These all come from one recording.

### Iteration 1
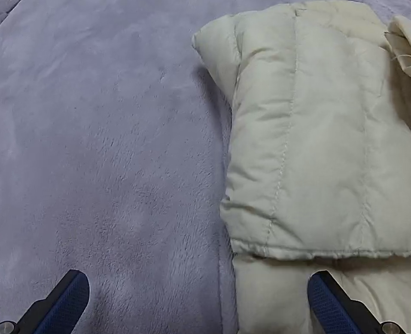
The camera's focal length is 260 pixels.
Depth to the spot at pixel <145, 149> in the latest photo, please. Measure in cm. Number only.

15.9

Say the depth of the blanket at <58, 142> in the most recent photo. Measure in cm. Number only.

16.8


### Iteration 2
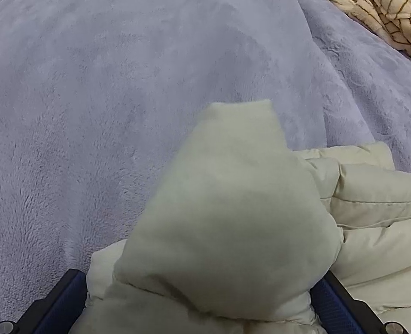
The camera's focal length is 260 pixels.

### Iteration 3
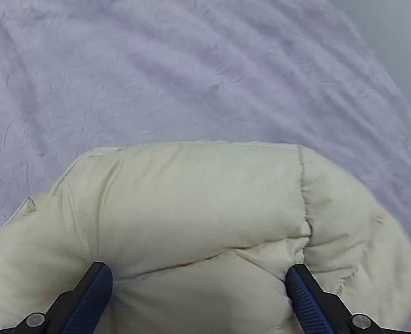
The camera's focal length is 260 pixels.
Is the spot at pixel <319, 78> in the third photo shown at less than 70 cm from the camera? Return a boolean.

True

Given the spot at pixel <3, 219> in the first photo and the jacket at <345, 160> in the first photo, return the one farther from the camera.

spot at pixel <3, 219> in the first photo

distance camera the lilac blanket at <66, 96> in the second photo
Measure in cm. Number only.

12.5

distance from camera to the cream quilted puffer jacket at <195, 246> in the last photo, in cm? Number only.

11.8

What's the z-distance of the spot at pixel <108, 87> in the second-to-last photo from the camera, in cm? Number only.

13.2

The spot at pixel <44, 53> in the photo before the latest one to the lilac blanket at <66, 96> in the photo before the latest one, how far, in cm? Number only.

5.2

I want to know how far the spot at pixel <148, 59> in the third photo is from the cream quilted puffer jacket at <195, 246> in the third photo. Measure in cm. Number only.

19.3

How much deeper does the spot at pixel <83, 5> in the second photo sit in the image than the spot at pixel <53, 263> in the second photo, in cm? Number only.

9.2

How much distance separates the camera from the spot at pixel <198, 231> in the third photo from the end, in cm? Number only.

13.2

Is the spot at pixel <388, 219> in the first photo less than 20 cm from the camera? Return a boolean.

True

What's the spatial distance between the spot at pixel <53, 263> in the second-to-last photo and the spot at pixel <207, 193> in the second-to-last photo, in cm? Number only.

6.6

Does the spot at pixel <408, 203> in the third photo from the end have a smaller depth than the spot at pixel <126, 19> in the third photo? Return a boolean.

True

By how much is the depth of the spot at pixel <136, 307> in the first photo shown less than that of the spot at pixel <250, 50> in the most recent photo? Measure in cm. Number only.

19.0

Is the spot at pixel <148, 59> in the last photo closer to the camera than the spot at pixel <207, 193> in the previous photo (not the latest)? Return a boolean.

False

